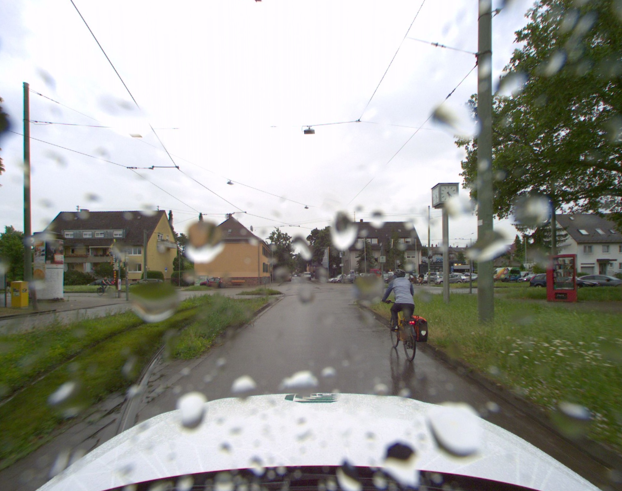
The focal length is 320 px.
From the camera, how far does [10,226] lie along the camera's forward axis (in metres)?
47.2

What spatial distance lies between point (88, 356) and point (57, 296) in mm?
16908

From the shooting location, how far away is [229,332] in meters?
7.88

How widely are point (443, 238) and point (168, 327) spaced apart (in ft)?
33.6

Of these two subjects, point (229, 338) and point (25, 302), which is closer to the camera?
point (229, 338)

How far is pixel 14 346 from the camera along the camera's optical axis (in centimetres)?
587

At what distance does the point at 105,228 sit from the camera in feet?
178

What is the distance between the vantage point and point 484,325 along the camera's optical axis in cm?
648

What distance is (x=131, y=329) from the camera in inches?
328

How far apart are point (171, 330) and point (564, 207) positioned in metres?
23.4

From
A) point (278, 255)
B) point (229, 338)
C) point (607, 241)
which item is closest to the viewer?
point (229, 338)

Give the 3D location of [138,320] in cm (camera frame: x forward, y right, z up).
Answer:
(978, -551, -238)

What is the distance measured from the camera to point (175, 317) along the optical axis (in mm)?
10590

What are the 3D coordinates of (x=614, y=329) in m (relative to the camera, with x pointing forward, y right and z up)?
(4.95, 4.76, -1.32)

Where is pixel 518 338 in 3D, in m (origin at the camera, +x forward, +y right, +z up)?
(4.84, 3.20, -1.43)

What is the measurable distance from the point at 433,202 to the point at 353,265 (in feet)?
186

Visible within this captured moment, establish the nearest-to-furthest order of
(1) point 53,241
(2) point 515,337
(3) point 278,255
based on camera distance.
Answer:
(2) point 515,337 < (1) point 53,241 < (3) point 278,255

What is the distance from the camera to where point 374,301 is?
1408cm

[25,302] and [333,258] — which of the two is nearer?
[25,302]

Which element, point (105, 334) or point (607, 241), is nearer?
point (105, 334)

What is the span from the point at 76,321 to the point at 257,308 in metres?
6.19

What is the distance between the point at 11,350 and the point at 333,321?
26.1 feet

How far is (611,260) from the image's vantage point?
168 ft
